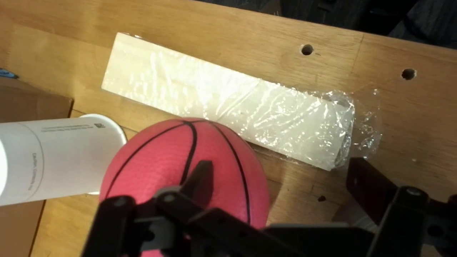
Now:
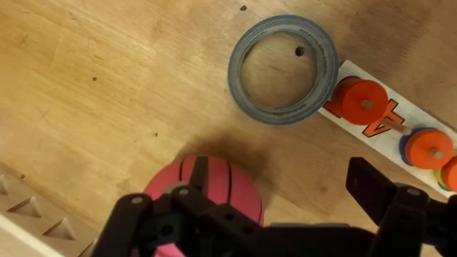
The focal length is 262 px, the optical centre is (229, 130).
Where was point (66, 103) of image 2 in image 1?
out of view
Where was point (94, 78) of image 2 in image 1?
out of view
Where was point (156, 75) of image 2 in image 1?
out of view
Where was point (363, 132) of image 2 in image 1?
out of view
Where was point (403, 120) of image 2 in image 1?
out of view
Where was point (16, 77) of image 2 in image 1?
out of view
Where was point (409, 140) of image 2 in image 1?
out of view
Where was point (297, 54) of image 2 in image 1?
hidden
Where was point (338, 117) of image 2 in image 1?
out of view
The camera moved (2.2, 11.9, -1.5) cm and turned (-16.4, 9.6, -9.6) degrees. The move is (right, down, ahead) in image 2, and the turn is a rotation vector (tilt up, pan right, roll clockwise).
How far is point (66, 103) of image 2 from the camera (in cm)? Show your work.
Match in image 1: out of view, so can't triangulate
Depth by eye ≈ 30.6 cm
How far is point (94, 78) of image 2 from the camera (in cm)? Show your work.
Match in image 1: out of view, so can't triangulate
Depth by eye ≈ 29.4 cm
